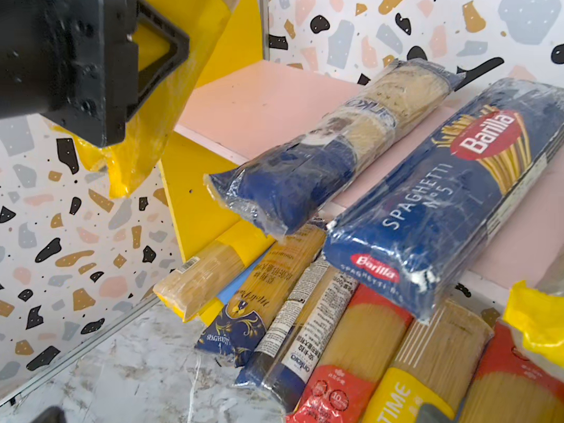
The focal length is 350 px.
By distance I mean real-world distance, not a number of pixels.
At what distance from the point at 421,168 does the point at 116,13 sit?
0.621 feet

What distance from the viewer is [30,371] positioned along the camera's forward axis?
2.038 ft

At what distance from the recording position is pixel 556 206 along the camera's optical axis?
0.889 feet

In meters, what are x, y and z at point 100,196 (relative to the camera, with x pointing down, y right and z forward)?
(-0.025, -0.328, 0.600)

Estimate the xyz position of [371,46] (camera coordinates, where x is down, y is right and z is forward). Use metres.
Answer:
(-0.230, 0.129, 0.555)

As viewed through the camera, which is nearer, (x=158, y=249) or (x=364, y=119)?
(x=364, y=119)

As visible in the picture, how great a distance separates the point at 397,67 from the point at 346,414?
0.340 m

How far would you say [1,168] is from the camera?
471mm

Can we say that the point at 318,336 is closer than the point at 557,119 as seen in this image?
No

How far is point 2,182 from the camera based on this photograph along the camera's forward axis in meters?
0.478

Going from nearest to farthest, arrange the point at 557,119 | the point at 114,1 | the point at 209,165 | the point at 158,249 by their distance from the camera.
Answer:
the point at 114,1 < the point at 557,119 < the point at 209,165 < the point at 158,249

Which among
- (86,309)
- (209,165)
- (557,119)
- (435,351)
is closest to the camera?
(557,119)

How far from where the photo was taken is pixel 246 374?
1.391 ft

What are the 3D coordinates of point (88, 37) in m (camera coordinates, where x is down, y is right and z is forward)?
(-0.069, -0.083, 0.143)

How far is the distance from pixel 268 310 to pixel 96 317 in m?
0.427

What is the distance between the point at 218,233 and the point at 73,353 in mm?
385

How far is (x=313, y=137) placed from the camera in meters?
0.281

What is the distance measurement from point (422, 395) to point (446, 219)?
0.285 metres

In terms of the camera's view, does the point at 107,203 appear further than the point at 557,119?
Yes

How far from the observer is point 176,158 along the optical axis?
477 mm

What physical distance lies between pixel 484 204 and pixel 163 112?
20.4 cm

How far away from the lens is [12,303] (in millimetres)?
551

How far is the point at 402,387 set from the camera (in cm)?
40.6
